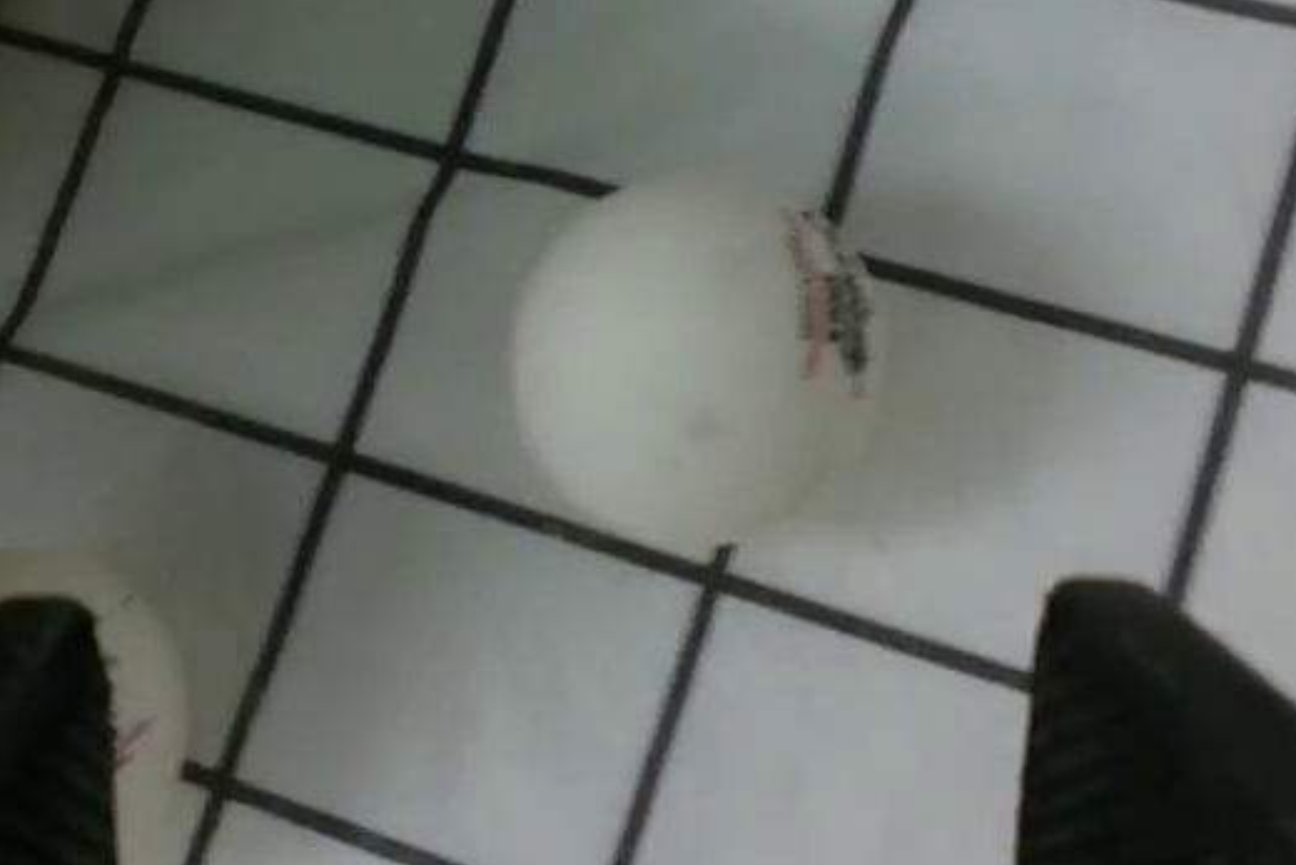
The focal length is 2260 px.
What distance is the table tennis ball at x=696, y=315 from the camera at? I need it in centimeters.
22.6 cm
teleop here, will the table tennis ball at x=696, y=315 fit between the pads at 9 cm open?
yes
